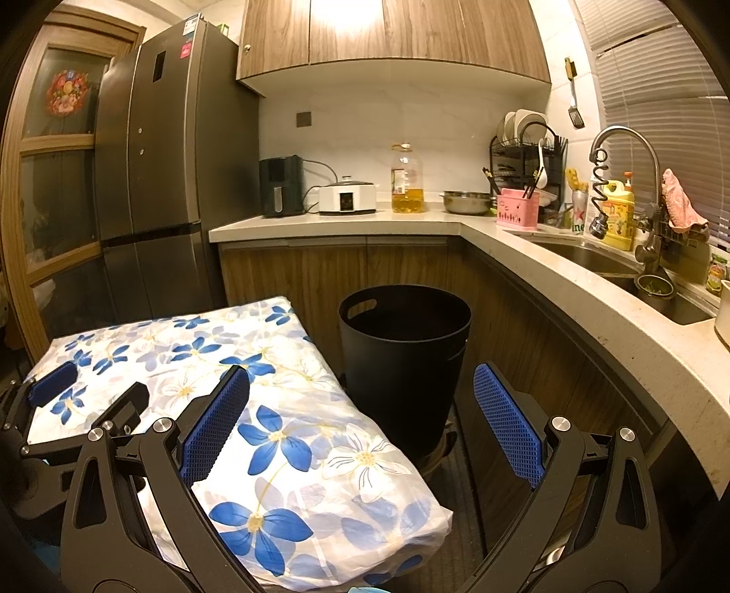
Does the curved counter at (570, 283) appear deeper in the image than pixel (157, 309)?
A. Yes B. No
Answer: B
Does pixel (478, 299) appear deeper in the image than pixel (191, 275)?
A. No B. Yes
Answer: A
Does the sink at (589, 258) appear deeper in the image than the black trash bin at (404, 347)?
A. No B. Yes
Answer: B
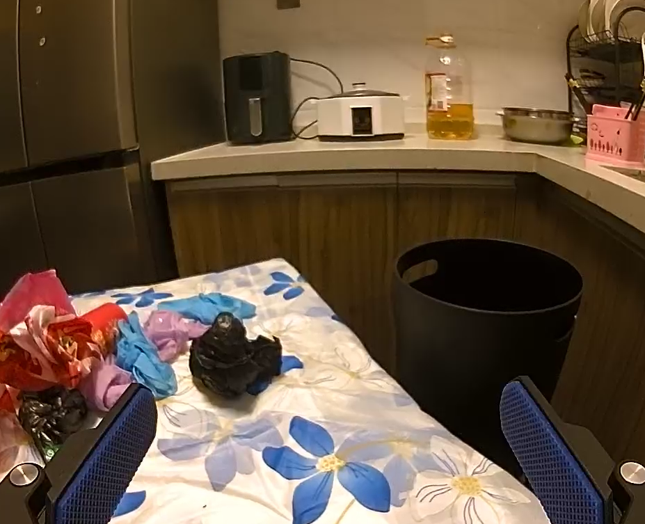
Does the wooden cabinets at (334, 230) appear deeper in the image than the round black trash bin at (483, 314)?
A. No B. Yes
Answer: B
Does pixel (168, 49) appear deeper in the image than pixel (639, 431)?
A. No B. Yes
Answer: B
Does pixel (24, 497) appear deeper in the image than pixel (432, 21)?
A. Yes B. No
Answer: B
